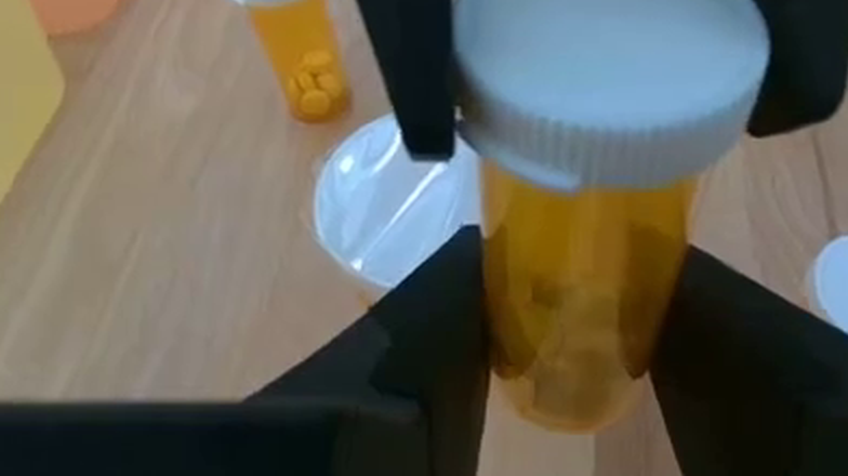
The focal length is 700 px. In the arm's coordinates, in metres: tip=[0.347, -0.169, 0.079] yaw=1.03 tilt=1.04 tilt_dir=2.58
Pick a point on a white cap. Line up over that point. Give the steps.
White cap: at (611, 68)
Going straight down, the gripper lands at: (568, 260)
Offset right in the image ≈ -0.004 m
Offset up in the image ≈ -0.017 m (measured parallel to the ground, though from here the point appears above the landing spot)
Image right, in the arm's axes = (cos(yaw), sin(yaw)) = (cos(1.03), sin(1.03)) = (0.515, 0.857)
Image up, in the arm's axes = (-sin(yaw), cos(yaw)) = (-0.857, 0.515)
Move = offset right × image right + offset up × image up = -0.004 × (0.515, 0.857) + (-0.017) × (-0.857, 0.515) = (0.013, -0.012) m
Goal = tip + move = (0.347, -0.169) + (0.013, -0.012) = (0.360, -0.181) m
Length of the move = √(0.013² + (-0.012)²) = 0.018 m
Lined up to begin with (within 0.02 m)? 0.018 < 0.02, so yes
